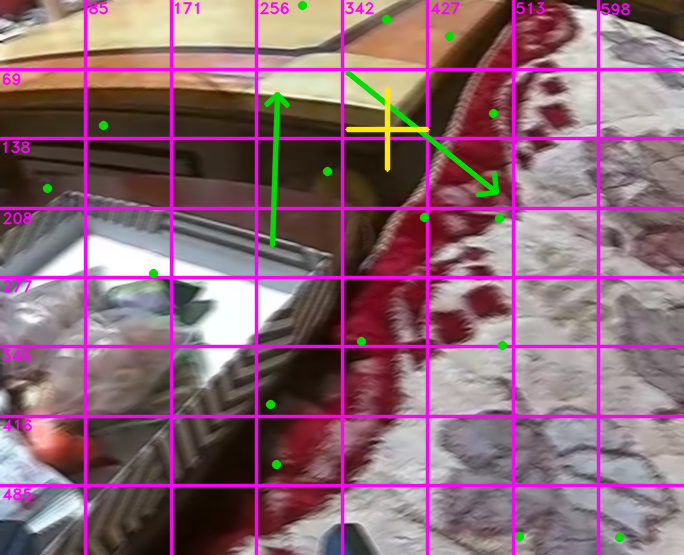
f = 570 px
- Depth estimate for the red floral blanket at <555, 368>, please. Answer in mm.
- About 311mm.
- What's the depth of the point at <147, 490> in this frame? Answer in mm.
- About 212mm.
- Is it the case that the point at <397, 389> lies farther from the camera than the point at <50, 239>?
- No.
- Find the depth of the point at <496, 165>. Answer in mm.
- About 492mm.
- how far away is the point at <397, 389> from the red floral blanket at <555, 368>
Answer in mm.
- About 96mm.
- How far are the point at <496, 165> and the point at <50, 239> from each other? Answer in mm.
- About 374mm.
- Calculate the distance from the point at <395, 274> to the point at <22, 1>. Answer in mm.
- About 1468mm.
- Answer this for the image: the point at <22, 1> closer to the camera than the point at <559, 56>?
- No.
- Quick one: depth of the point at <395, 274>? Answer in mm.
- About 388mm.
